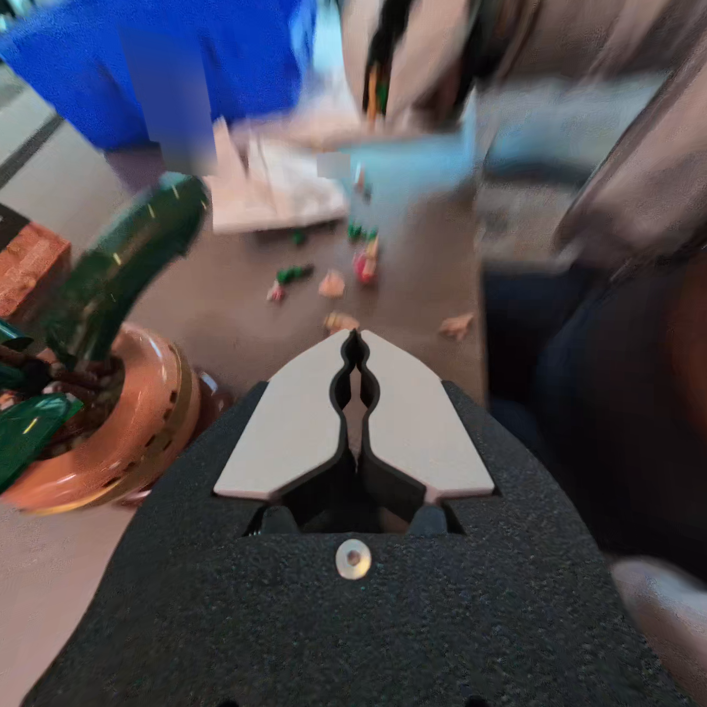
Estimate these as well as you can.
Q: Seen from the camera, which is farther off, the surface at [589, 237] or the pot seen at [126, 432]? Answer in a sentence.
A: The more distant is the surface at [589, 237].
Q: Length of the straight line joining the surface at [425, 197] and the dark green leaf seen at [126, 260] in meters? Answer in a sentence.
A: I'd say 0.223 m.
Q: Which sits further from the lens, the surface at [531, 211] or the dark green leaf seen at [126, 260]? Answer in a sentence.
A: The surface at [531, 211] is farther.
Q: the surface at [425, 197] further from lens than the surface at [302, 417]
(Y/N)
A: Y
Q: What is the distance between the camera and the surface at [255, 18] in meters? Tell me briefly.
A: 0.266 m or so.
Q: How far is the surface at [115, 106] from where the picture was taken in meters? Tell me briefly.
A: About 0.330 m.
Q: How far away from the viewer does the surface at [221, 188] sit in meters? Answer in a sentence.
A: I'd estimate 0.251 m.
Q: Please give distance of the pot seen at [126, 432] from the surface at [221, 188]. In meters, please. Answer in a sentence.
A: My estimate is 0.220 m.
